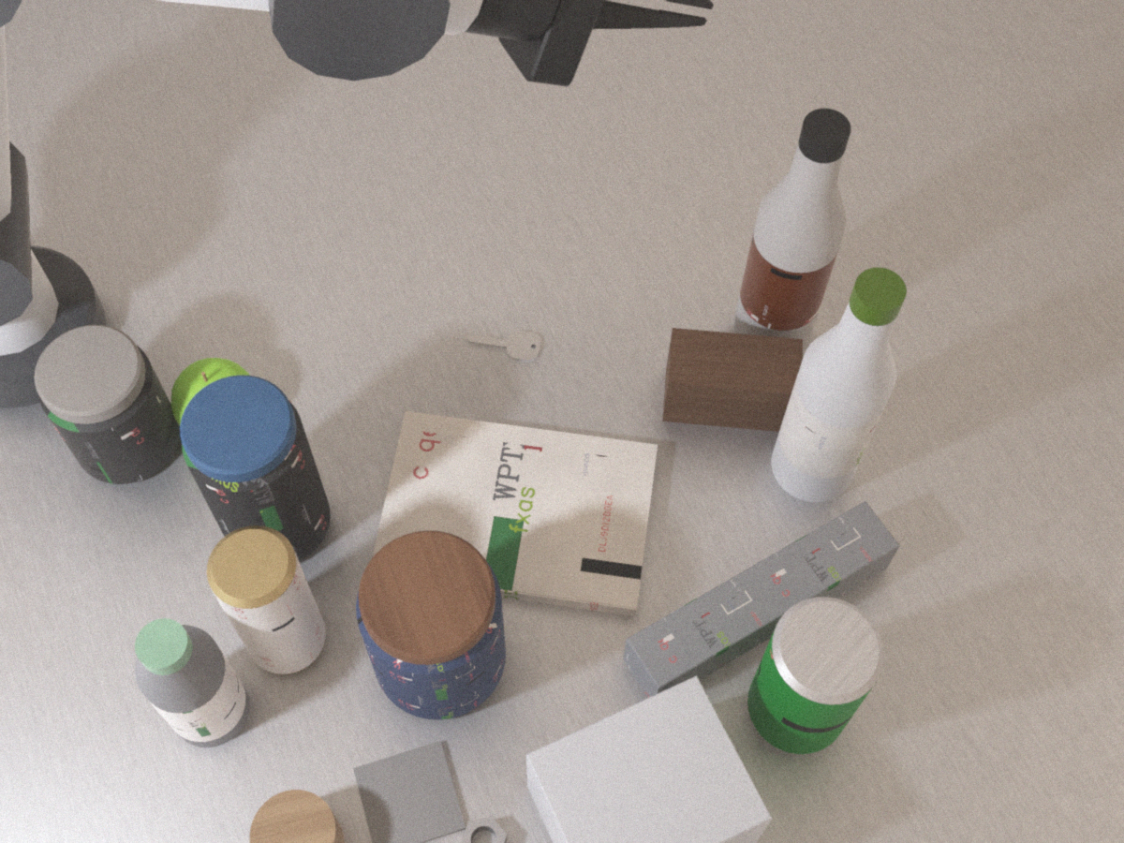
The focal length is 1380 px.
the jar located at [107, 404] depth: 35.5 in
the tile located at [409, 796] depth: 34.8 in
the spot at pixel [675, 415] depth: 39.7 in
the can located at [267, 598] depth: 31.9 in
the bottle located at [796, 236] depth: 36.1 in
the spot at pixel [58, 261] depth: 40.9 in
the spot at pixel [371, 354] camera distance: 41.1 in
